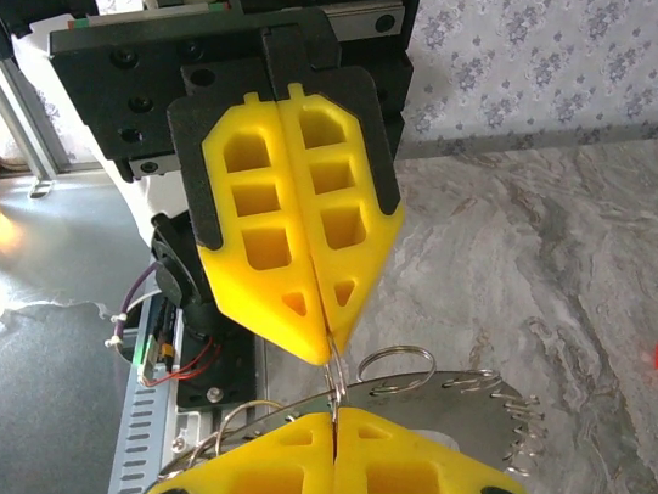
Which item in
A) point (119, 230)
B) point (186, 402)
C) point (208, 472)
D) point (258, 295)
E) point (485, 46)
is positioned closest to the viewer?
point (208, 472)

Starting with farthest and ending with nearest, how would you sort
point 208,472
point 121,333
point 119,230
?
point 119,230, point 121,333, point 208,472

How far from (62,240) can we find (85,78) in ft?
1.737

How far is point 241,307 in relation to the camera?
114 millimetres

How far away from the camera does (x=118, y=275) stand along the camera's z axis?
536 mm

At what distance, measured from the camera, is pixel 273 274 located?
11.0 centimetres

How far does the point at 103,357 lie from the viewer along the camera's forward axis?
460 mm

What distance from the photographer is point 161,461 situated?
0.389m

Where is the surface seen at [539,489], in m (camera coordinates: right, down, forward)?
(0.166, 0.192, 0.368)

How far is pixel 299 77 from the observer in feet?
0.396

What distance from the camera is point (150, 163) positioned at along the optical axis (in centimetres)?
15.9

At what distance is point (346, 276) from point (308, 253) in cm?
1.1

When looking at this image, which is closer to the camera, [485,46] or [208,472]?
[208,472]

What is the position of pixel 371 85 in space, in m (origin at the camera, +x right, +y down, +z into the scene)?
(0.011, -0.042, 0.125)

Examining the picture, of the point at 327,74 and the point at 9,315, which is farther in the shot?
the point at 9,315

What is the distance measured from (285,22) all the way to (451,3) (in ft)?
1.852

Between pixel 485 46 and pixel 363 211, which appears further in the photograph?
pixel 485 46

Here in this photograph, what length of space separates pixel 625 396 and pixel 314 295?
1.416 feet

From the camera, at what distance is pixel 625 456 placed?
0.384 meters

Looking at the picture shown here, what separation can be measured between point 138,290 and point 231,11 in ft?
1.464

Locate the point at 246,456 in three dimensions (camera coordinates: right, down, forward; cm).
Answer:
(-1.3, 3.2, 7.2)

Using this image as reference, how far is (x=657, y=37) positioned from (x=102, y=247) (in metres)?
0.803

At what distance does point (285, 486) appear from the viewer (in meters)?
0.072
